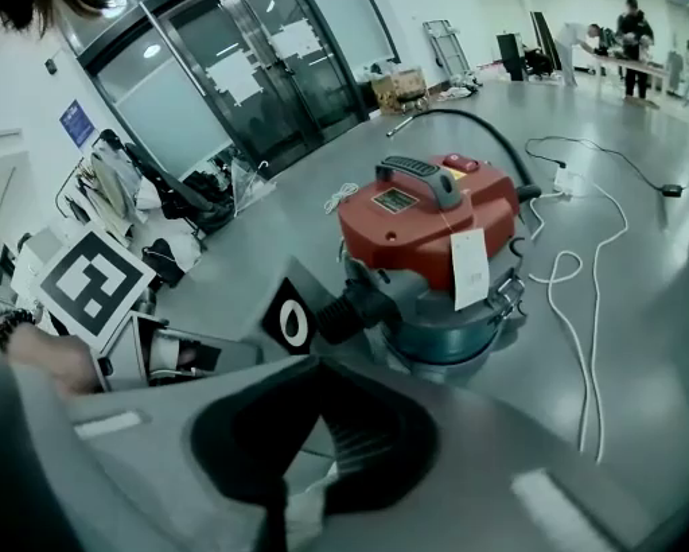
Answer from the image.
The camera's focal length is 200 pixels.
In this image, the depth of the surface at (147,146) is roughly 1.35 meters.
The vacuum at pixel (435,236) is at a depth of 0.20 meters.
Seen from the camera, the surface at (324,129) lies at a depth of 2.18 meters.
